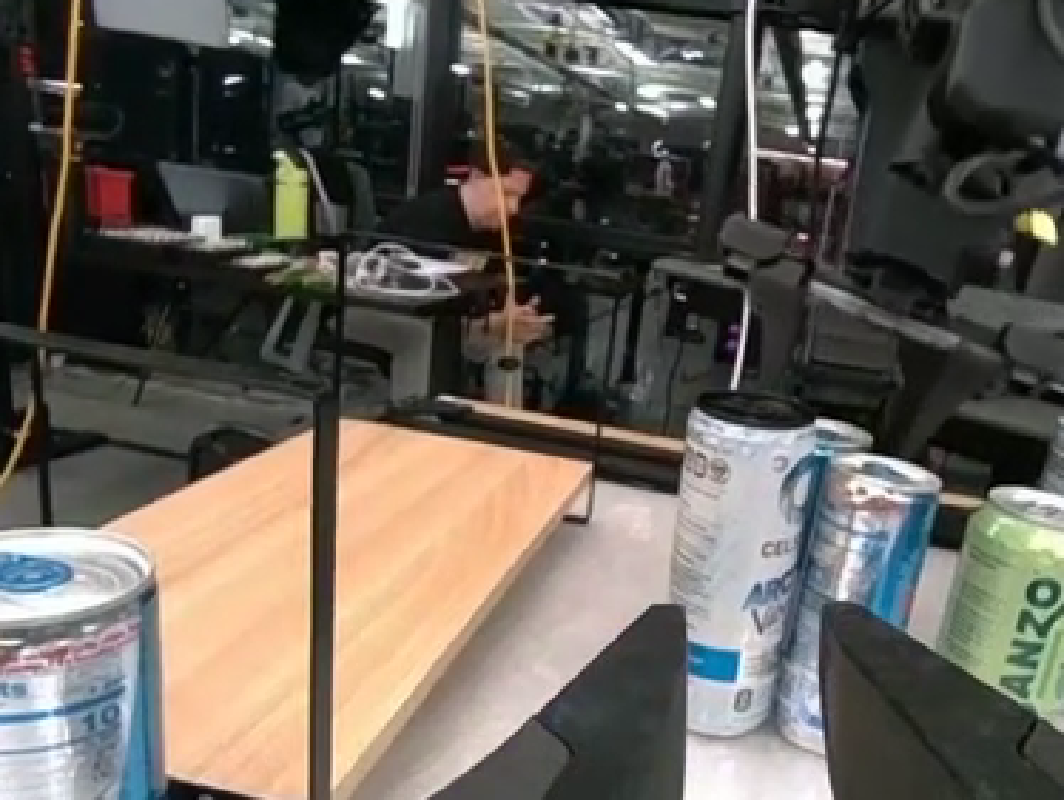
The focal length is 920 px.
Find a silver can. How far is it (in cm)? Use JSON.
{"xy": [746, 474], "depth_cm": 38.4}
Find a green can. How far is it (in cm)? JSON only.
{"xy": [1031, 565], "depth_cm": 42.7}
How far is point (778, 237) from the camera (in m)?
0.459
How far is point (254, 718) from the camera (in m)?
0.319
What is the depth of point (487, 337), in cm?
261.0
